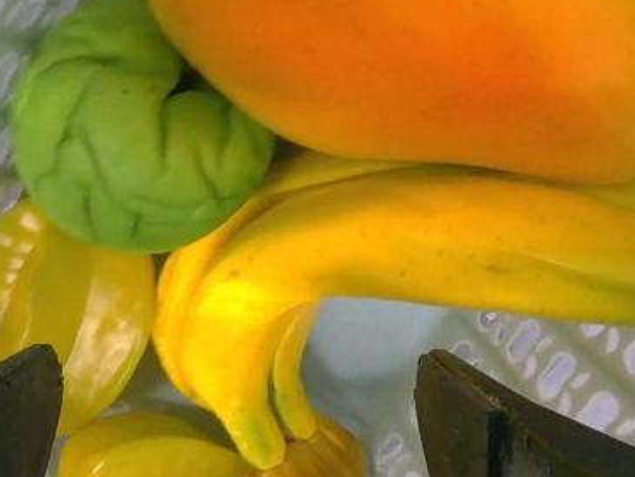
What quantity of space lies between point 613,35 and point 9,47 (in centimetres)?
12.6

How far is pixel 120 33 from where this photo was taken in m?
0.153

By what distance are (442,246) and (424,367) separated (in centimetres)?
2.6

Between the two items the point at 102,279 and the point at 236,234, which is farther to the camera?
the point at 102,279

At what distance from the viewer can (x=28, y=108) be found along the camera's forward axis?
0.500 feet

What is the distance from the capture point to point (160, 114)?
0.153 meters

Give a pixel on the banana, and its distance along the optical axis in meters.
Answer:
[476,242], 0.143 meters

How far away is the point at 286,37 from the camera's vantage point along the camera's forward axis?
0.429 feet

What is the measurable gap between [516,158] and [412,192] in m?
0.024

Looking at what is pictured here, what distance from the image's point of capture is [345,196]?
16.5 centimetres

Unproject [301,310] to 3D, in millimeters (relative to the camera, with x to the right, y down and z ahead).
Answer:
(-5, 22, 208)

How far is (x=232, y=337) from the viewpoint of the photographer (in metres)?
0.198

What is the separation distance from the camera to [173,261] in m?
0.204

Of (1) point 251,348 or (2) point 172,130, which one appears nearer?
(2) point 172,130

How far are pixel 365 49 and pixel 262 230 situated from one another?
2.34 inches

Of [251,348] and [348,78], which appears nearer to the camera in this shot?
[348,78]

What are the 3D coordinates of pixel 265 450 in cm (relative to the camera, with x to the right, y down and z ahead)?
(-1.8, 7.1, 22.4)

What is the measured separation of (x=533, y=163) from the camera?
0.471ft
